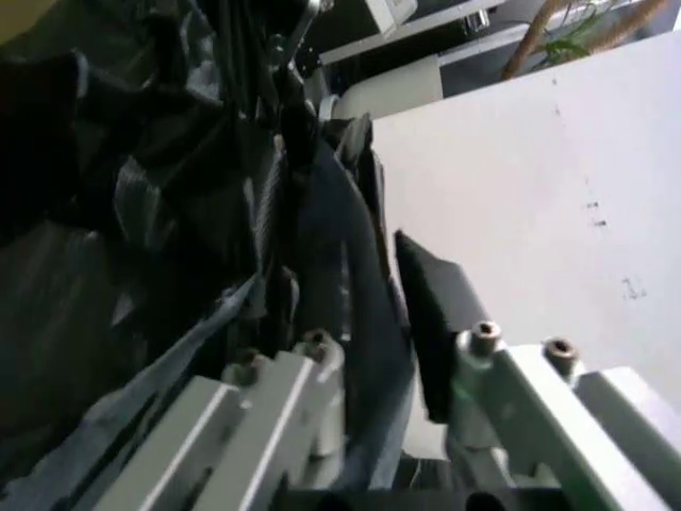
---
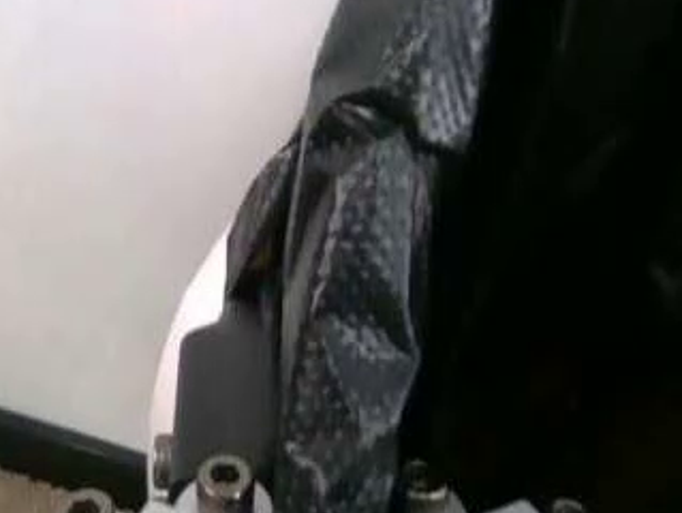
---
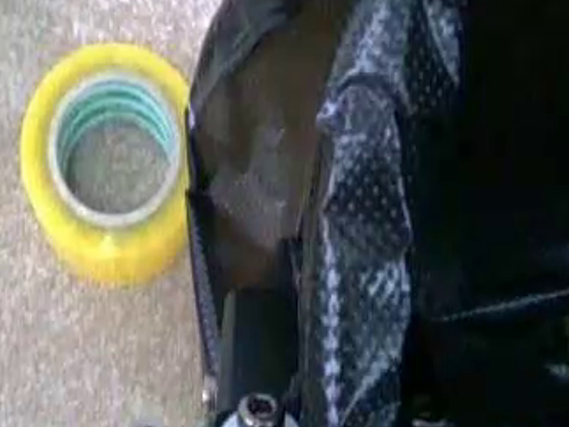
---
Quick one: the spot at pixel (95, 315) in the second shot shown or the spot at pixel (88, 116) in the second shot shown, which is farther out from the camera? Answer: spot at pixel (95, 315) in the second shot shown
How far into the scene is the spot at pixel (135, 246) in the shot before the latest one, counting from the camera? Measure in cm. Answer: 46.3
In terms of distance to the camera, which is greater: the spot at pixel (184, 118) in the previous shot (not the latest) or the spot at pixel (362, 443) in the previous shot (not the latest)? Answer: spot at pixel (184, 118) in the previous shot (not the latest)
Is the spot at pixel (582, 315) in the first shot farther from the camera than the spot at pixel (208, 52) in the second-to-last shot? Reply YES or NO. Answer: YES
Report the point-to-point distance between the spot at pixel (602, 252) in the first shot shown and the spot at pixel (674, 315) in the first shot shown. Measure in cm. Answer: 10.4
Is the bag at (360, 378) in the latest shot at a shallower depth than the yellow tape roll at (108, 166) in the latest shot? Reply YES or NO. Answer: YES
